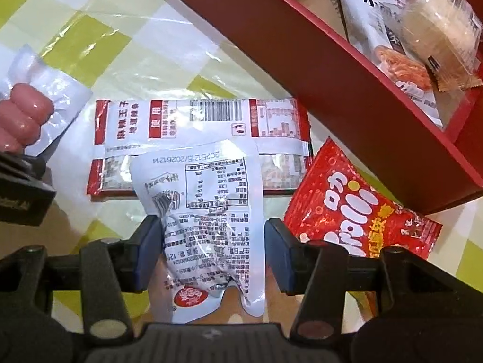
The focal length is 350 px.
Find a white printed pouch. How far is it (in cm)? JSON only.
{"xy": [203, 193], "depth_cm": 14.4}
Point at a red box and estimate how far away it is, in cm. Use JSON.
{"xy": [279, 41], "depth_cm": 19.2}
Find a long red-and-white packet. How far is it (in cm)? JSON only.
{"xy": [198, 117], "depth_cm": 20.6}
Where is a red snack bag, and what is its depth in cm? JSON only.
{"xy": [355, 222], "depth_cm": 18.0}
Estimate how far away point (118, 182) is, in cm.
19.4
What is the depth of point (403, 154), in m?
0.168
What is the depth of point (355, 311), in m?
0.174
